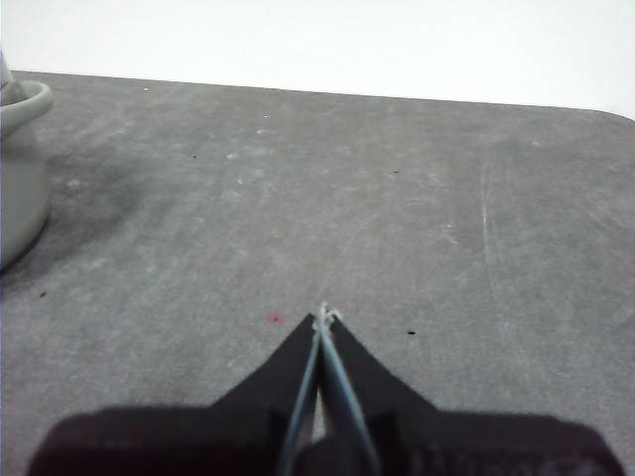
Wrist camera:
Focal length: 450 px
Say how far the spot at pixel (x=96, y=343) is from the pot near (x=18, y=169). Measure in centimeters. Answer in JSON.
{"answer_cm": 13.0}
I'd like to know which is nearer the camera: the spot at pixel (x=429, y=304) or the spot at pixel (x=253, y=63). Answer in JSON.
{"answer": "spot at pixel (x=429, y=304)"}
distance camera the spot at pixel (x=533, y=89)
Measure in centimeters. Answer in JSON.
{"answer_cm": 71.5}
